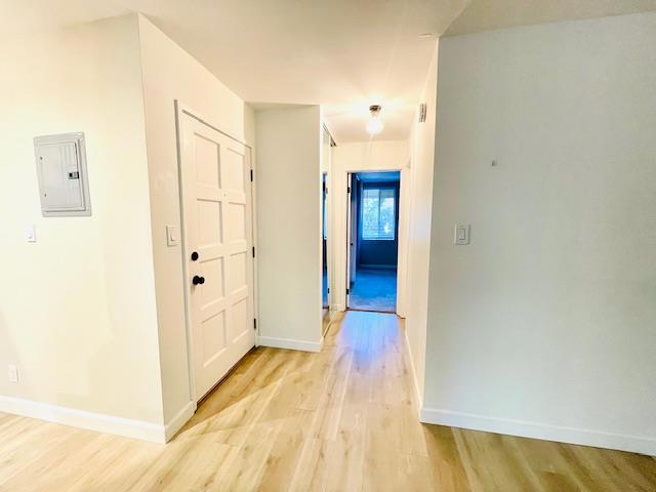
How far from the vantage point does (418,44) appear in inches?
63.9

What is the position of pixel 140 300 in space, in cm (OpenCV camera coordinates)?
(-105, 31, 156)

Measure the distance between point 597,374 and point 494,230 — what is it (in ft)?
3.26

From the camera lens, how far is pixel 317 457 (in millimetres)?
1528

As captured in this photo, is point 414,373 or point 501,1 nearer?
point 501,1

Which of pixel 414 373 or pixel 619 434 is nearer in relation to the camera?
pixel 619 434

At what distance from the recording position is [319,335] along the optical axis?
276 centimetres

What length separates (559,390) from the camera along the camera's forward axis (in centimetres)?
162

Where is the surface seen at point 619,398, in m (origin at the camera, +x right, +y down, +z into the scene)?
(1.64, 0.86, 1.56)

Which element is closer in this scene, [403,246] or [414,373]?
[414,373]

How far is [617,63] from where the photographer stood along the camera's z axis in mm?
1431

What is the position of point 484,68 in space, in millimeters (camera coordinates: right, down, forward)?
(878, -998, 1556)

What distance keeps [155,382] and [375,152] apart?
3366 mm

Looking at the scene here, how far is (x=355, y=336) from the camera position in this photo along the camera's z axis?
315cm

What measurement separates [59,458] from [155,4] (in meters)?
2.41

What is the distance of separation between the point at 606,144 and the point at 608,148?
0.08 feet

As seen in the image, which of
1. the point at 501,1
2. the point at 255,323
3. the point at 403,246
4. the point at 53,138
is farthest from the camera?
the point at 403,246

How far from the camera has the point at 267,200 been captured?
272cm

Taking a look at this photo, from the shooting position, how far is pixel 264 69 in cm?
191

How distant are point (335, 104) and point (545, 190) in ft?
5.86

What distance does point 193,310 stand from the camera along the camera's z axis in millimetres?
1847

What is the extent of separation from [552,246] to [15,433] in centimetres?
339

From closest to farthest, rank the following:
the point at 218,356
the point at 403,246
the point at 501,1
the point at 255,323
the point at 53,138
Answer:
the point at 501,1 < the point at 53,138 < the point at 218,356 < the point at 255,323 < the point at 403,246
